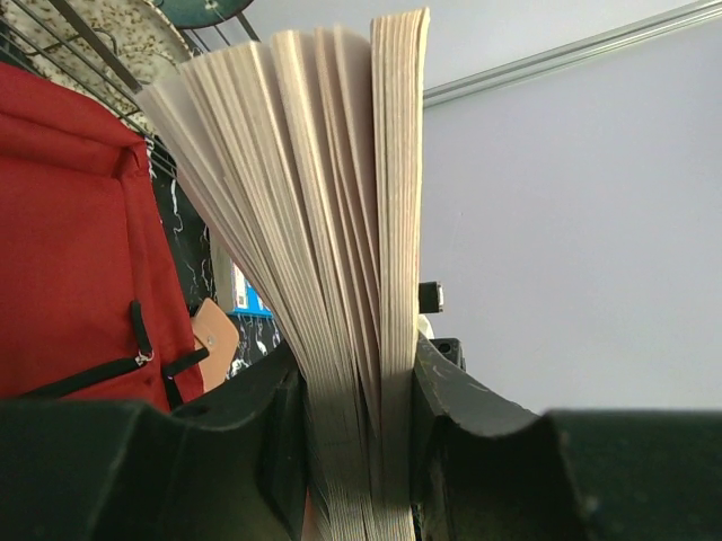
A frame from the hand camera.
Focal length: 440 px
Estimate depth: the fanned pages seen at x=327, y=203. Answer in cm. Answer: 8.6 centimeters
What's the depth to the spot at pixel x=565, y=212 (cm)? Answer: 80.2 centimeters
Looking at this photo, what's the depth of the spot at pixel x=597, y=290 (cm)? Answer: 77.1 centimeters
